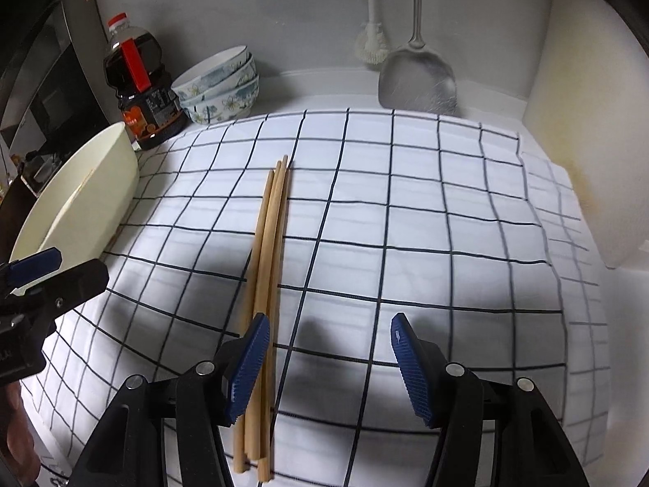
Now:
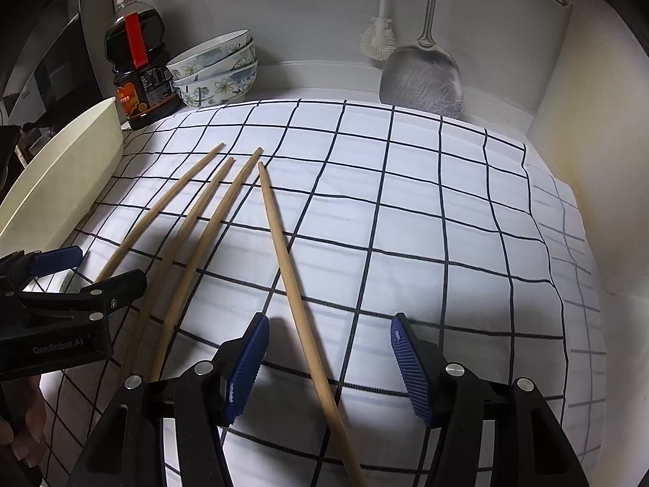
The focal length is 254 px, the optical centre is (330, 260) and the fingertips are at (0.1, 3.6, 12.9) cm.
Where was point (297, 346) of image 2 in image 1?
[328, 334]
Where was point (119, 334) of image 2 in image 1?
[167, 340]
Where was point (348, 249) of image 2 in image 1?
[365, 248]
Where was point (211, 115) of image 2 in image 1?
[222, 132]
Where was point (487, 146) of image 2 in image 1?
[483, 140]
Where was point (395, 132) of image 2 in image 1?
[397, 135]
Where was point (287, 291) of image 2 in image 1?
[317, 289]
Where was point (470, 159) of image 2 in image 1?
[468, 154]
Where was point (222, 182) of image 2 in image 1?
[244, 196]
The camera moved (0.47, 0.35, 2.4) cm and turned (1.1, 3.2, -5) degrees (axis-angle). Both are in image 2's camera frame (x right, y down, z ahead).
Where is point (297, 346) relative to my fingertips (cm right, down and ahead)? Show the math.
Same point in image 1: (328, 334)
Lens distortion: too large to triangulate
Estimated depth ≈ 12.0 cm
Right of the camera = (x − centre x) × depth / focal length = (297 − 330) × 12.0 / 254 = -1.6 cm
Down from the camera = (y − centre y) × depth / focal length = (346 − 260) × 12.0 / 254 = 4.1 cm
From the fingertips = (right, down, depth) − fingertips = (-1.6, 4.1, 12.0) − (0.1, 3.6, 12.9) = (-1.7, 0.5, -0.9) cm
Between the fingers? yes
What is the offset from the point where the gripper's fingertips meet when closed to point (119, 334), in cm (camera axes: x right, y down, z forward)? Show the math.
Same point in image 1: (167, 340)
Lens distortion: too large to triangulate
Estimated depth ≈ 11.5 cm
Right of the camera ≈ -13.6 cm
Down from the camera ≈ 4.7 cm
From the fingertips = (right, down, depth) − fingertips = (-13.6, 4.7, 11.5) − (0.1, 3.6, 12.9) = (-13.7, 1.1, -1.4) cm
Between the fingers? no
